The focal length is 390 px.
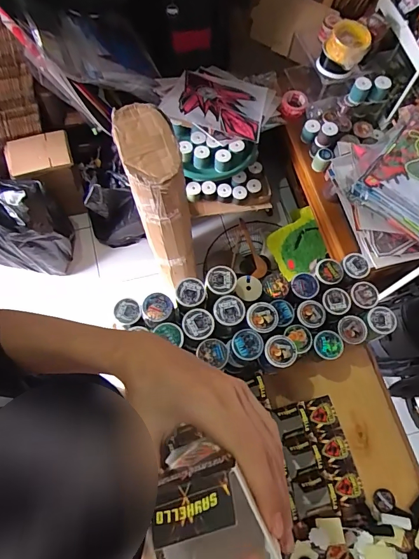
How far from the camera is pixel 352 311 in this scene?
76.3 centimetres

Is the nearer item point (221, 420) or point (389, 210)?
point (221, 420)

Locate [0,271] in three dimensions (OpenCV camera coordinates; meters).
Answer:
(-0.902, -0.036, 1.669)

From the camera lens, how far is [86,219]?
1808 millimetres

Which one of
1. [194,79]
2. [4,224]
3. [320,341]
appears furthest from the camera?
[194,79]

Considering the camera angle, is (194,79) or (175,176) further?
(194,79)

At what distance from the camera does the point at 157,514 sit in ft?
0.706

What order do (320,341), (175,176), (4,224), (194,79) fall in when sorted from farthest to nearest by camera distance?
(194,79), (4,224), (175,176), (320,341)

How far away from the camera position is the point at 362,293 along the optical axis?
0.772 metres

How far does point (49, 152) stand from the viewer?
1.616 metres

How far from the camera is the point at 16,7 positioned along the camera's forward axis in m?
1.119

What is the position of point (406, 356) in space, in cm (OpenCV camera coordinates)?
(61.3, 24.0, 121.2)

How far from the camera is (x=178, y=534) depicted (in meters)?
0.203

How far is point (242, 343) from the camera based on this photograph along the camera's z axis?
65.5 centimetres

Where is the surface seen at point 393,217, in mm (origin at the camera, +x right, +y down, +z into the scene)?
(547, -183, 1163)

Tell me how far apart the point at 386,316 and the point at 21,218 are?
120.0 centimetres

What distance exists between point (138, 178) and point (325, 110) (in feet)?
2.772

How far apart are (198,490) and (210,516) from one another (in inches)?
0.64

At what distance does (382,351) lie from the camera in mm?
1366

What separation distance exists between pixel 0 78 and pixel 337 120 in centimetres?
119.3

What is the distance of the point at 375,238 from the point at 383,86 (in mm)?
548

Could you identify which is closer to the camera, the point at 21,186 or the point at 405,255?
the point at 405,255

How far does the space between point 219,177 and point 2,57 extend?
825 millimetres
